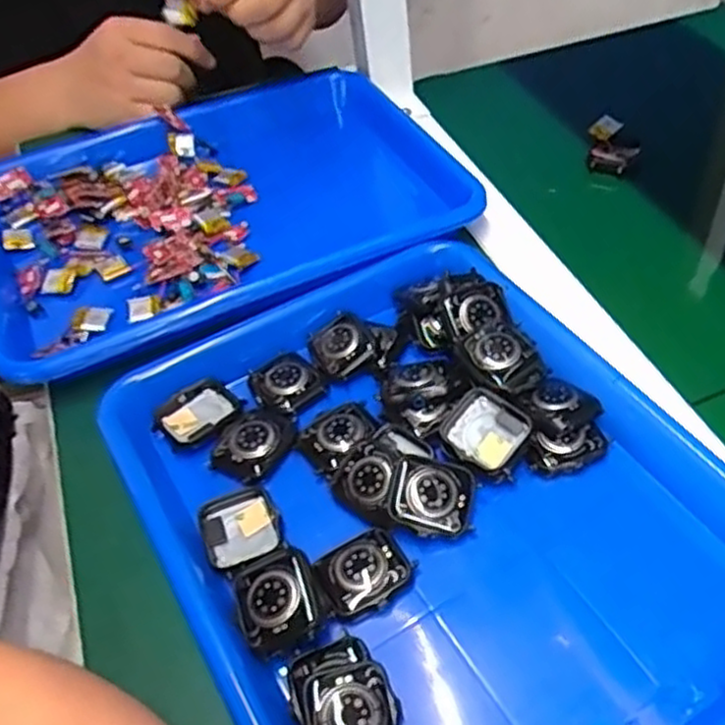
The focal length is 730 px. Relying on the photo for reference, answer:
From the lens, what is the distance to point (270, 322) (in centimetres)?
45.5

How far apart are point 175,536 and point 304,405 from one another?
0.334 ft

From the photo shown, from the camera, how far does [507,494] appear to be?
0.368m

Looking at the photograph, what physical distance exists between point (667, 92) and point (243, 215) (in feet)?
1.705

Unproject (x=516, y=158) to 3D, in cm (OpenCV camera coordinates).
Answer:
(17.6, -22.9, 83.1)

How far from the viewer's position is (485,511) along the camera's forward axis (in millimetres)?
363

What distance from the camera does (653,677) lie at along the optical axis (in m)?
0.296

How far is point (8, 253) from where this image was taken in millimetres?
558

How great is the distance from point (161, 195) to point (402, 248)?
0.199 m

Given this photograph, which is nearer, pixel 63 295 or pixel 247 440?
pixel 247 440

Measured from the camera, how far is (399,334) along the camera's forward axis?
0.447m

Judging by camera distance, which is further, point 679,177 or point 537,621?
point 679,177

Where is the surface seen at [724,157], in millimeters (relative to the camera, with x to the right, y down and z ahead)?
(440, -248, 863)

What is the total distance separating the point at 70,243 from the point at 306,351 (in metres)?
0.212

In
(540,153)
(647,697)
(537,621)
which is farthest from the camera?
(540,153)

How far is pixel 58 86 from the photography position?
0.664m

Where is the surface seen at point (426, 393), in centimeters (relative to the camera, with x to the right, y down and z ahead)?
(3.7, 1.8, 40.3)

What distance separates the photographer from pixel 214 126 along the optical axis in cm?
62.3

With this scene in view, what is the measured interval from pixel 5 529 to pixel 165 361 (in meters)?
0.202

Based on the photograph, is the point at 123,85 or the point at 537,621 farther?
the point at 123,85

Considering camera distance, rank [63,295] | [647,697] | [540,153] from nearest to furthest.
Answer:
[647,697]
[63,295]
[540,153]

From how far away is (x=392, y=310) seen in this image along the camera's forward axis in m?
0.474

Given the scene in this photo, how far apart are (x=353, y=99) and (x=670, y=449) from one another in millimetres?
438
